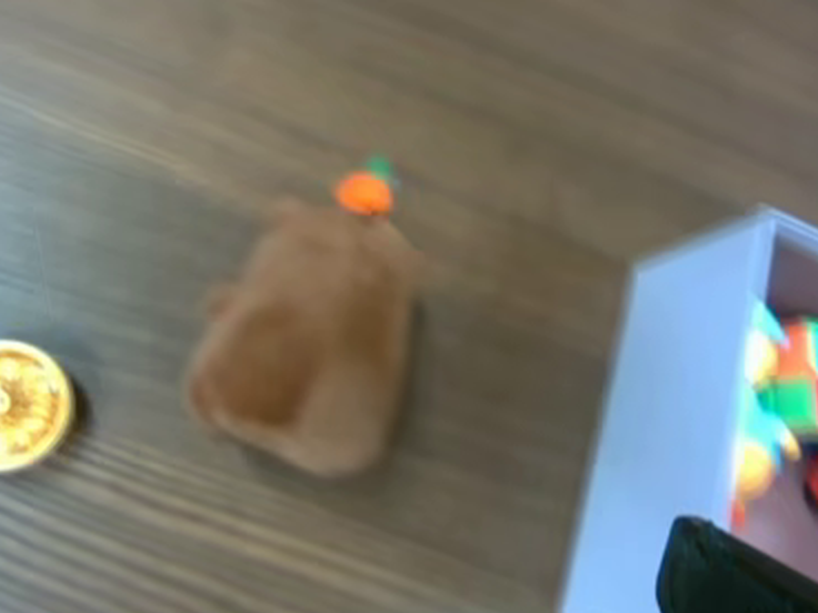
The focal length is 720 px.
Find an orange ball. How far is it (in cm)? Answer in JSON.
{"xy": [365, 192], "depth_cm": 31.2}
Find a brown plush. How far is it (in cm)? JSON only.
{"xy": [296, 376], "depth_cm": 25.2}
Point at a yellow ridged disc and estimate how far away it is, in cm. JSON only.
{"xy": [3, 398], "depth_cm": 27.8}
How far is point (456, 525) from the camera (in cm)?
33.6
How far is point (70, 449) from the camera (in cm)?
30.5
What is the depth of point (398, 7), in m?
0.399
